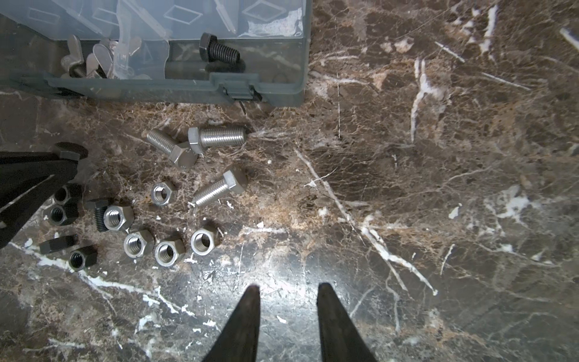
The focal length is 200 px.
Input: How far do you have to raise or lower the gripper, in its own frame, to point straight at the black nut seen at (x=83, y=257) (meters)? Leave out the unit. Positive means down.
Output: 0.07
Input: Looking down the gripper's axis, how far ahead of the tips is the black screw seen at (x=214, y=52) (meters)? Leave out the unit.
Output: 0.16
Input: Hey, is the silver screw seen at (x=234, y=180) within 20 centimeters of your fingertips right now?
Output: Yes.
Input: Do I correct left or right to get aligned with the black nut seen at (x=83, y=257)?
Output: left
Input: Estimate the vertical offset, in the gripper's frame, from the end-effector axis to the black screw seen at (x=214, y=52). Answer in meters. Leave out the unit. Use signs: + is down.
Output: -0.10
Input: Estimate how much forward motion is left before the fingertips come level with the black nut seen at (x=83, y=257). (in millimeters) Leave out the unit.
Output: 91
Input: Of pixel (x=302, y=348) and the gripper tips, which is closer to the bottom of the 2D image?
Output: Pixel (x=302, y=348).
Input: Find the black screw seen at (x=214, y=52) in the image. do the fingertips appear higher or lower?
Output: Lower.
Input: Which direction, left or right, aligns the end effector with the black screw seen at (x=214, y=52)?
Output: left
